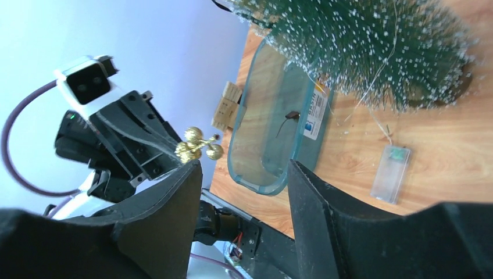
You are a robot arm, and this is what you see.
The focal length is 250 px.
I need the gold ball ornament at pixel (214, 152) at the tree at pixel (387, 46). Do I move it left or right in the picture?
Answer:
right
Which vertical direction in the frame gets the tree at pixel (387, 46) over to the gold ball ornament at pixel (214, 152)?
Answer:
down
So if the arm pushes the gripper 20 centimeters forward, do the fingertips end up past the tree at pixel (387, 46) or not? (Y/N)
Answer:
Y
